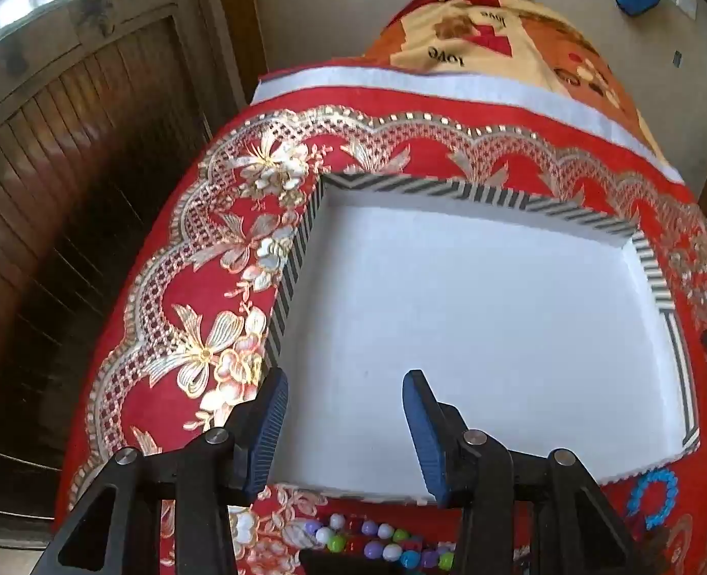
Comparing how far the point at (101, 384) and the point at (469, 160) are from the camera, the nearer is the point at (101, 384).
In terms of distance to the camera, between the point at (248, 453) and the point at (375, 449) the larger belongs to the point at (375, 449).
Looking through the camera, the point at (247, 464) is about 6.7 cm away.
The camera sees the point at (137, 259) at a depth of 25.5 cm.
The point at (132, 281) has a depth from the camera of 24.0 cm.
